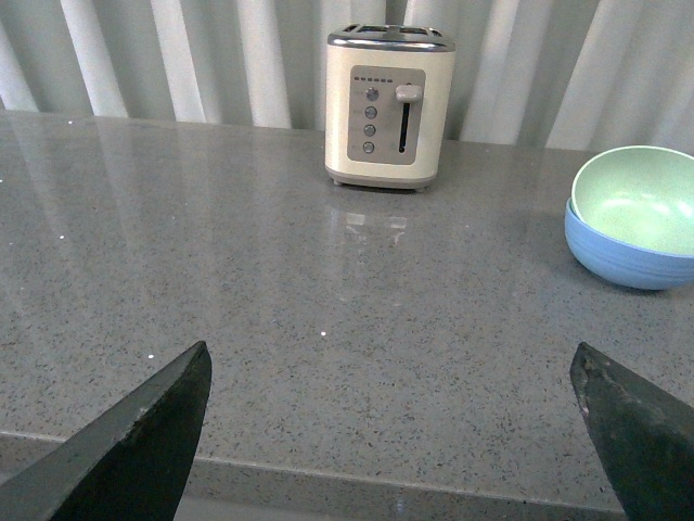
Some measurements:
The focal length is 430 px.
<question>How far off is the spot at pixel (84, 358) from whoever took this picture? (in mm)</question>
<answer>306 mm</answer>
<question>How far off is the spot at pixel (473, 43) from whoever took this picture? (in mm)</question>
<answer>710 mm</answer>
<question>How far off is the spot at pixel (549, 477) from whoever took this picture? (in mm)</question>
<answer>237 mm</answer>
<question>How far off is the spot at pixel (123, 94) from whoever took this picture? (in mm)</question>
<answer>840 mm</answer>
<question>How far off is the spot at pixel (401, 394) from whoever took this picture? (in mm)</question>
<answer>286 mm</answer>
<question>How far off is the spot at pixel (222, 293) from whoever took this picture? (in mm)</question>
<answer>377 mm</answer>
